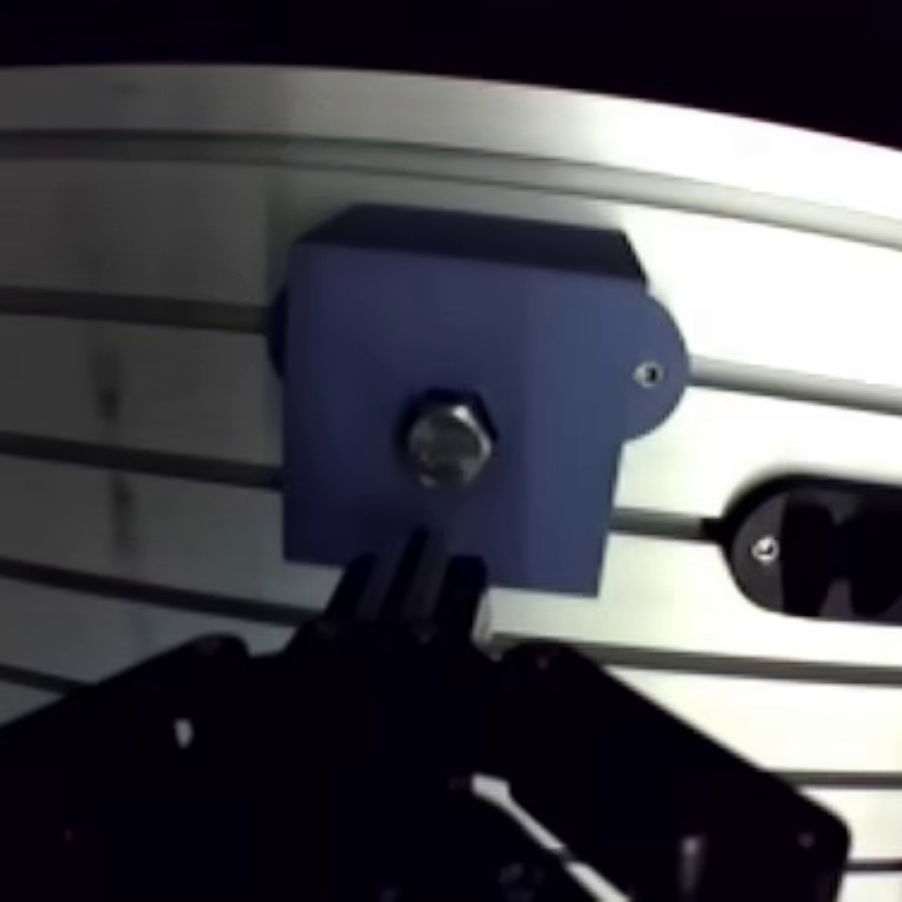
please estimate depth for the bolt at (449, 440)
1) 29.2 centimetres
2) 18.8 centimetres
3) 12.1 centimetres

2

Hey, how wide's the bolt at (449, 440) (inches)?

0.7 inches

